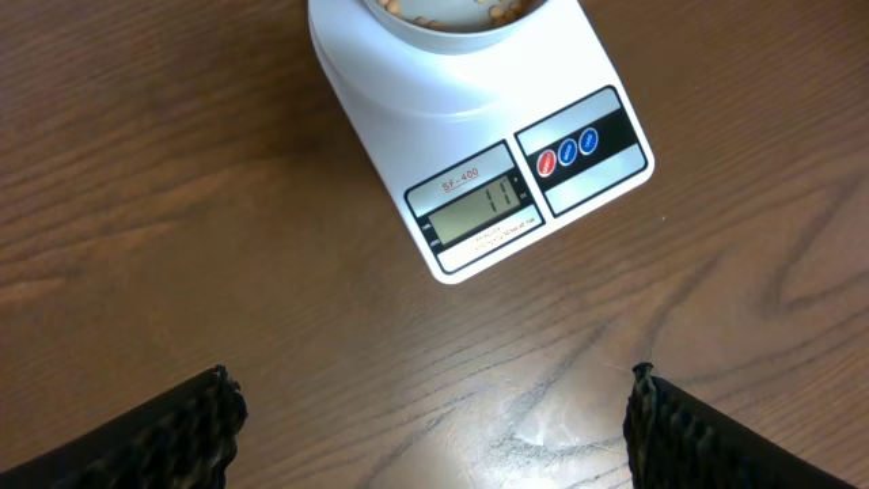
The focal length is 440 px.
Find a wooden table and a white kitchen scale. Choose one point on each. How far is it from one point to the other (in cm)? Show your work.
Wooden table: at (136, 205), depth ≈ 26.5 cm
White kitchen scale: at (462, 122), depth ≈ 25.3 cm
Gap in the image plane ≈ 20.2 cm
Depth gap = 26.5 - 25.3 = 1.2 cm
Total distance = √(gap in the image plane² + depth gap²) = √(20.2² + 1.2²) = 20.2 cm
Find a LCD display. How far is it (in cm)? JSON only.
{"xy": [478, 207], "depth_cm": 25.7}
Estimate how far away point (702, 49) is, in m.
0.285
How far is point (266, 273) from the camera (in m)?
0.268
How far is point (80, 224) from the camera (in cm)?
26.3
